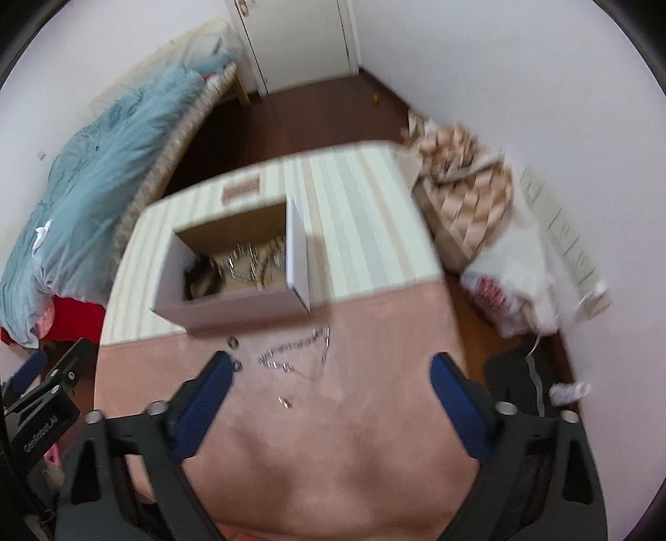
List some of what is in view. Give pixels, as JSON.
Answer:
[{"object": "chain", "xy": [300, 354]}]

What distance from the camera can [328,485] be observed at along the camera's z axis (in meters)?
0.196

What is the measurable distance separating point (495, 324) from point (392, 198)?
0.520 m

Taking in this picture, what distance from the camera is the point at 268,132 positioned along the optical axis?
1403 mm

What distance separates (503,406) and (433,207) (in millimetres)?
679

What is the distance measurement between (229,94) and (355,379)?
8.406 feet

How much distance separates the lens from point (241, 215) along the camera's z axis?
0.298 metres

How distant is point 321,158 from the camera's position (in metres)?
0.425

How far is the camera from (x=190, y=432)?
0.064m

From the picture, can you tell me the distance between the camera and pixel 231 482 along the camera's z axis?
0.673ft

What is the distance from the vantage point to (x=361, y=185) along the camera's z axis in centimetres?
37.5

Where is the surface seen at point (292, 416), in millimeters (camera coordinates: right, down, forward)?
(-40, 138, 238)

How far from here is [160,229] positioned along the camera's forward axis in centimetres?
42.5

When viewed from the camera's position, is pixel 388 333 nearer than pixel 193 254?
Yes

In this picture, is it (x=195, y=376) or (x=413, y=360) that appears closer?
(x=413, y=360)

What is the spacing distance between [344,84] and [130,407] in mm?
2363

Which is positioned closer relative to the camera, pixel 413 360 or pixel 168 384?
pixel 413 360

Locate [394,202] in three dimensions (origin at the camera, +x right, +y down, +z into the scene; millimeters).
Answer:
(91, -116, 348)
